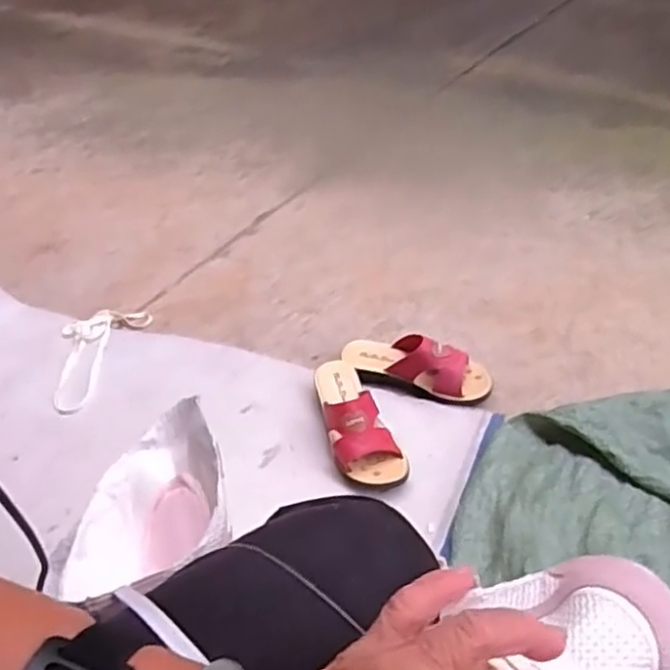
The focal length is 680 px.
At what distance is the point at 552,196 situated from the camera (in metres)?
1.369

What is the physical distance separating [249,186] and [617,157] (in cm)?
82.3

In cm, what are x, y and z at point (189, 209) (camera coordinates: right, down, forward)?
(-31.1, -26.9, 145.5)

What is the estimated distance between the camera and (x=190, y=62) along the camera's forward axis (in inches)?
88.32

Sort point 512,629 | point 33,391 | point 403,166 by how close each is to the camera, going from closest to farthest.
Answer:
point 512,629
point 33,391
point 403,166

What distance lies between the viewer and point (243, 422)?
1021mm

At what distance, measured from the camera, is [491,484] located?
86.7 cm

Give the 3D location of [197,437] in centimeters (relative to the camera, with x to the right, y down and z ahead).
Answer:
(-10.9, 8.1, 54.0)

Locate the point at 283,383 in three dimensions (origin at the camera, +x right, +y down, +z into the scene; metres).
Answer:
(-0.080, 0.075, 1.056)

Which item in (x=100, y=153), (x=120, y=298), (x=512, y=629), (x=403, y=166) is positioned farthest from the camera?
(x=100, y=153)

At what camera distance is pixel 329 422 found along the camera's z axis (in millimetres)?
931

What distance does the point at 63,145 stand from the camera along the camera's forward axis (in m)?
1.778

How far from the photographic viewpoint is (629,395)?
0.956 metres

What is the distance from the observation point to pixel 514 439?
3.066 feet

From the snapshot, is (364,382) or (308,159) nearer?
(364,382)

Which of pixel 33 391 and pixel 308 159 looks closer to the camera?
pixel 33 391

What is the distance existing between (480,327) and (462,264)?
0.166 meters

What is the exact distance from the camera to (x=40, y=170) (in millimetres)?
1684

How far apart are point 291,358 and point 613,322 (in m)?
0.529

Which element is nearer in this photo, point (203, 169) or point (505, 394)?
point (505, 394)

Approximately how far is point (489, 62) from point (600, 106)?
0.446 meters

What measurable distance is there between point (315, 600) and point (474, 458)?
612mm

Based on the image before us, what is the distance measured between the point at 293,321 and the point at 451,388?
1.068 feet
